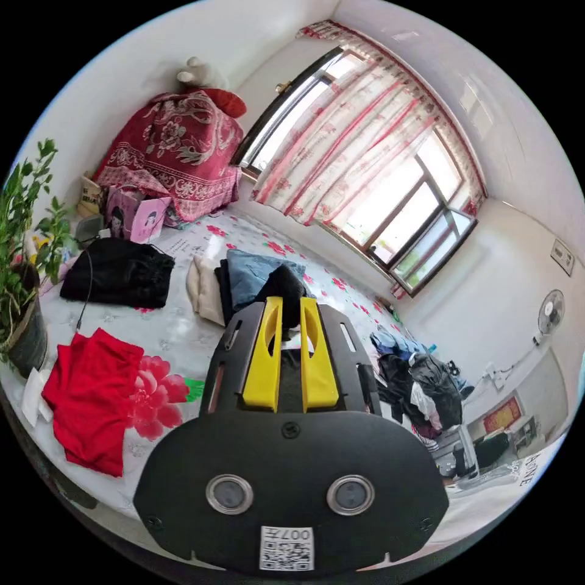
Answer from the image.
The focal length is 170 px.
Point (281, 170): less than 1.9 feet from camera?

no

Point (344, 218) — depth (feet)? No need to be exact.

Point (344, 218) sits about 6 feet away.

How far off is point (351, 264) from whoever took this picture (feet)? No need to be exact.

The depth is 7 feet.

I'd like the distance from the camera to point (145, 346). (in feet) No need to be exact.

1 foot from the camera.

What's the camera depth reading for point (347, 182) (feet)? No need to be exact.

Roughly 5 feet.

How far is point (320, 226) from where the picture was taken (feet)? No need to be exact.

The depth is 6 feet.

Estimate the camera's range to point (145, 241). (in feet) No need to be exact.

The camera is 2 feet from point (145, 241).

